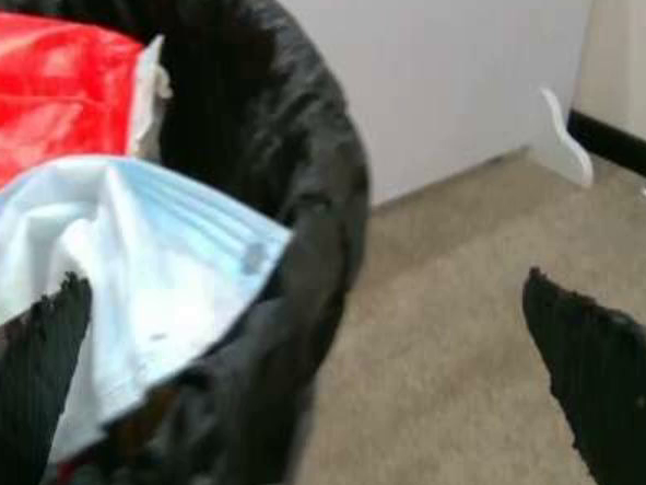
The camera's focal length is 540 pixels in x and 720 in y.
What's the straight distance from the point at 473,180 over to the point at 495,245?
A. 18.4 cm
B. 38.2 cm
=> A
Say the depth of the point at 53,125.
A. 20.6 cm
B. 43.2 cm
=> A
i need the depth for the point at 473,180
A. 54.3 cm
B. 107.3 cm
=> B
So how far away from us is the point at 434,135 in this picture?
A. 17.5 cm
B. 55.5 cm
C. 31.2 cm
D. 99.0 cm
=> D
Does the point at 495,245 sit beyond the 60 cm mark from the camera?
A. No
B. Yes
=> B
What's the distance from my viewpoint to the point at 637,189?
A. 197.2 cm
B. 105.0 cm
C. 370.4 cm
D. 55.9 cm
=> B
